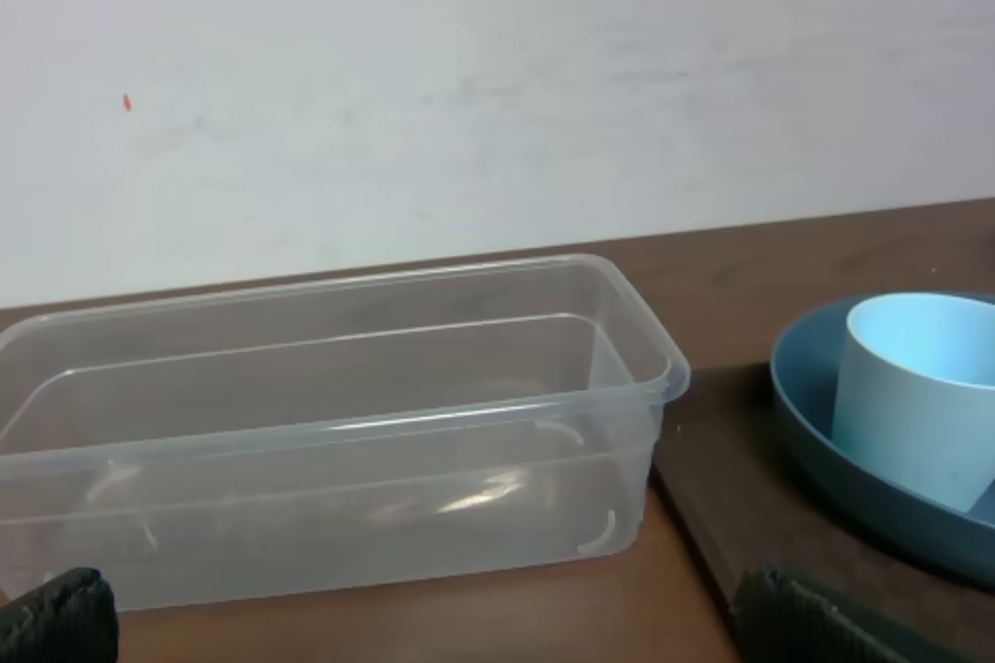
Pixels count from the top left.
Suppose the light-blue cup gets flicked horizontally so it leaves the picture as soon as possible. Does it go left or right? Answer: Right
Nudging the light-blue cup so it sits further from the image's vertical centre line means moving it which way, left or right? Answer: Right
